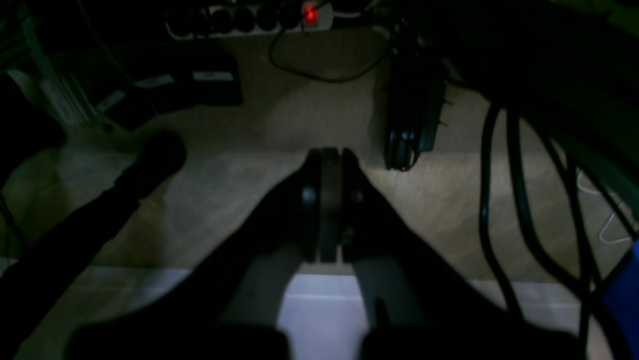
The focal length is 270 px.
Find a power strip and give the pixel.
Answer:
[250, 21]

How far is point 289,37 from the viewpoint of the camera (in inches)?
10.74

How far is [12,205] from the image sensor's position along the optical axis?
0.42m
